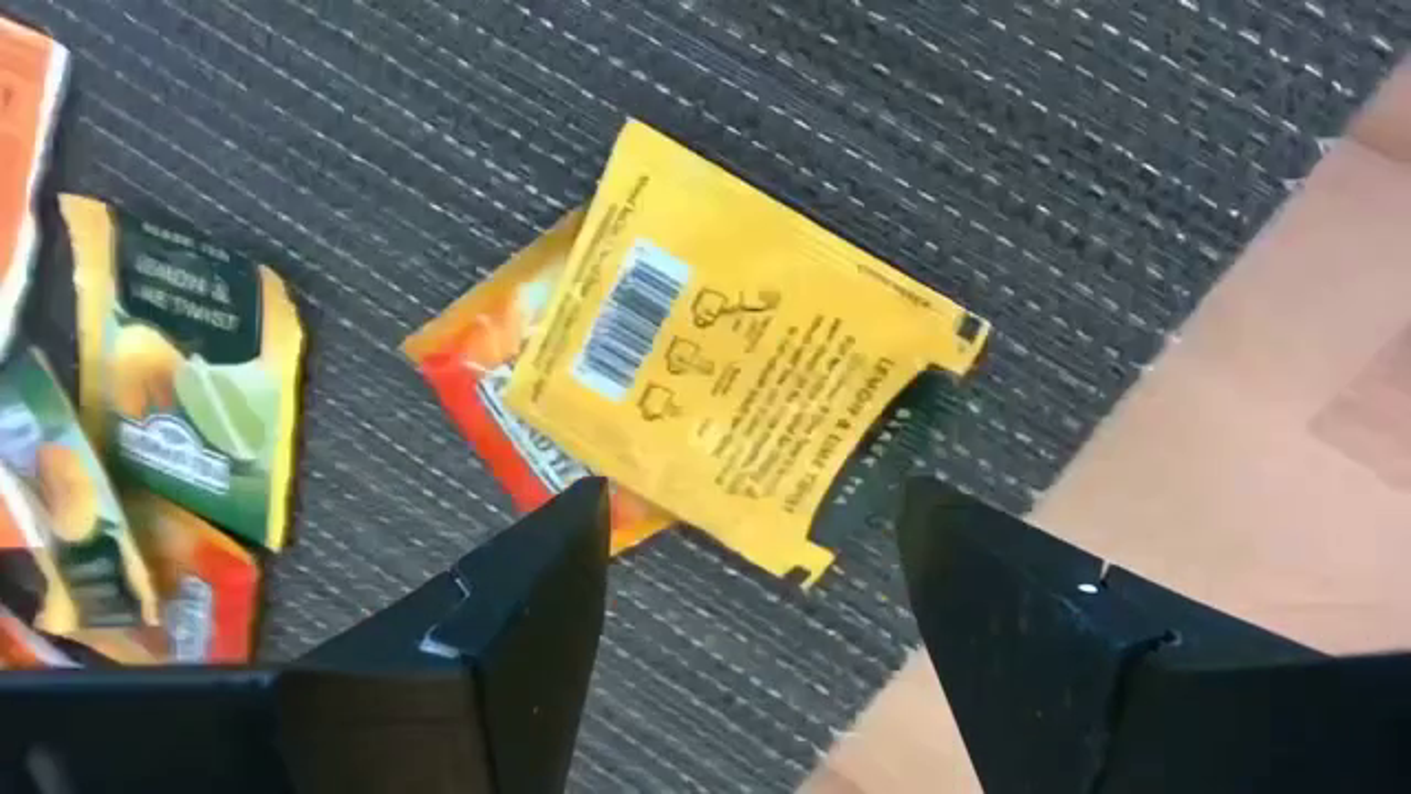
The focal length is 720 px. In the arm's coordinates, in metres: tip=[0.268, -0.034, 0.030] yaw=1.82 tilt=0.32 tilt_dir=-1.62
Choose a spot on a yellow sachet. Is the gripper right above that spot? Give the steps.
Yellow sachet: at (739, 362)
Spot straight below the gripper: (807, 442)
Gap right in the picture ≈ -0.014 m
Gap up in the picture ≈ 0.016 m
Picture right, in the arm's axes = (cos(yaw), sin(yaw)) = (cos(1.82), sin(1.82)) = (-0.247, 0.969)
Picture up, in the arm's axes = (-sin(yaw), cos(yaw)) = (-0.969, -0.247)
Move = gap right * picture right + gap up * picture up = -0.014 * (-0.247, 0.969) + 0.016 * (-0.969, -0.247) = (-0.012, -0.018) m
Target = tip + move = (0.268, -0.034) + (-0.012, -0.018) = (0.256, -0.052) m
Length of the move = sqrt((-0.012)^2 + (-0.018)^2) = 0.022 m
Lined up (within 0.02 m)? 0.022 >= 0.02, so no
